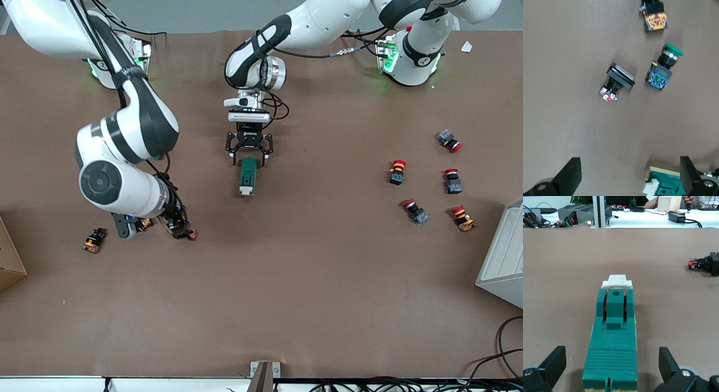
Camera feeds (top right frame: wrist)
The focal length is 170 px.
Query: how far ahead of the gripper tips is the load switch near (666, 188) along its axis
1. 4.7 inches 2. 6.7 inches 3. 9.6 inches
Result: 2
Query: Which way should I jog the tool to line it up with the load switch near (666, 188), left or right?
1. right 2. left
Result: 1
